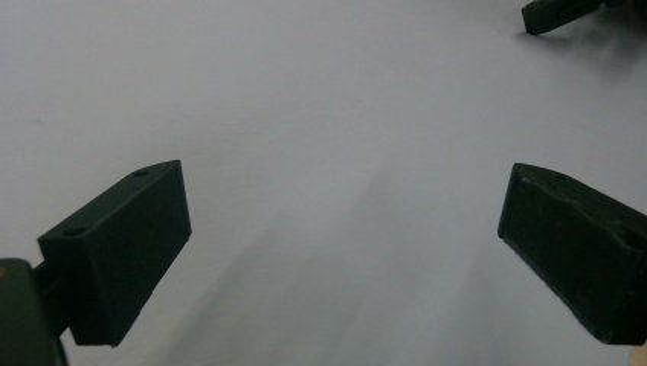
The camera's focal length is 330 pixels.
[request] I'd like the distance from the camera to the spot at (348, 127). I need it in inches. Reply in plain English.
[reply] 6.8 inches.
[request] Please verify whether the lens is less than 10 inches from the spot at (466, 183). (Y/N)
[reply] Y
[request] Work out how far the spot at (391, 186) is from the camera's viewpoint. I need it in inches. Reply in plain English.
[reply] Approximately 6.2 inches.
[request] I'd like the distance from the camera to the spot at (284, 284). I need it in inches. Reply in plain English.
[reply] About 5.1 inches from the camera.
